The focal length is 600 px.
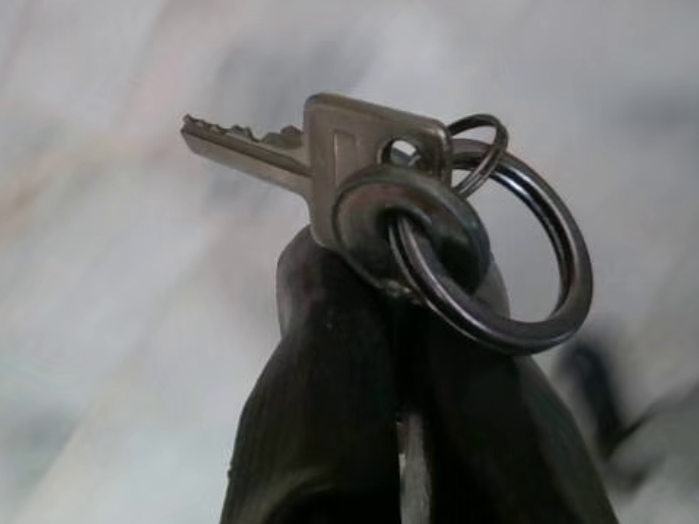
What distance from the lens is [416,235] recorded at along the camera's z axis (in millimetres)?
70

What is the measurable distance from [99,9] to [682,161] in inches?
30.79

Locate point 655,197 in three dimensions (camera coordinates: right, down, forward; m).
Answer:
(0.410, -0.086, 0.794)

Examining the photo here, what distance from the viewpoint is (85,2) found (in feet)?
2.358

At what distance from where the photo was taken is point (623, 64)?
788 mm

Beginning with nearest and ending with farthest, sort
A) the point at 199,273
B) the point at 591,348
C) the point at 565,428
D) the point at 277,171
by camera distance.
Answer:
the point at 565,428 < the point at 277,171 < the point at 199,273 < the point at 591,348

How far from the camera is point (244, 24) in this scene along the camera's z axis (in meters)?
0.692

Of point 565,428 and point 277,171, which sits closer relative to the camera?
point 565,428

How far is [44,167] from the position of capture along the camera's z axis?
0.699m

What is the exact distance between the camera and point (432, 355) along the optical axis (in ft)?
0.215

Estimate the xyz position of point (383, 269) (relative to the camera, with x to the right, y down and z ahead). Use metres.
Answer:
(0.004, 0.001, 0.072)

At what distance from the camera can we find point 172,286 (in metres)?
0.670

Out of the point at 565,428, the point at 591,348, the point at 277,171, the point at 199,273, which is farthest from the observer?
the point at 591,348

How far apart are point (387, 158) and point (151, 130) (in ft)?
2.185

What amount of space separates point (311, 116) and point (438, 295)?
33 millimetres

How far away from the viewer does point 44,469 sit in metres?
0.675

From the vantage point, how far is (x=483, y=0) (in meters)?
0.753

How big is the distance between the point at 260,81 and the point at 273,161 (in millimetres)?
628

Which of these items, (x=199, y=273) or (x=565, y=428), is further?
(x=199, y=273)

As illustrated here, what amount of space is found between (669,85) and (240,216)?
1.973 ft

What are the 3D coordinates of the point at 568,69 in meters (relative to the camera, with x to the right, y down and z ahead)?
(0.288, -0.254, 0.774)

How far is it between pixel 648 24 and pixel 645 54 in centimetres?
4.3

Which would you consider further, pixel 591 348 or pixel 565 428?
pixel 591 348
